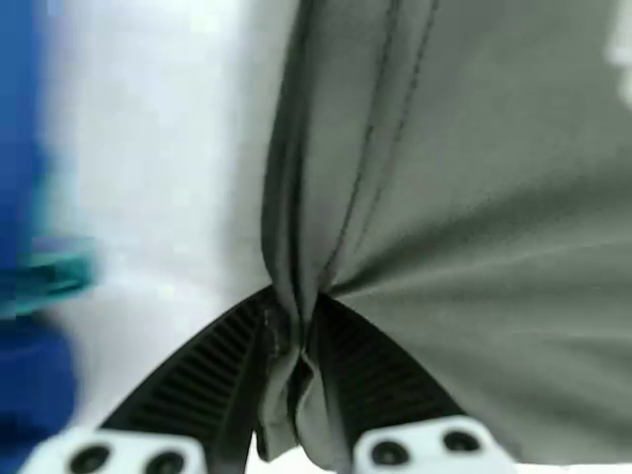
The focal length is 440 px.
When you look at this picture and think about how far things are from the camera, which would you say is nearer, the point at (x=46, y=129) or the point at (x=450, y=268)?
The point at (x=46, y=129).
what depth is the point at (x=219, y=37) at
9.6 cm.
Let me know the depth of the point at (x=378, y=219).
13.1 cm.
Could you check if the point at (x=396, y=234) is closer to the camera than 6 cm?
Nope.
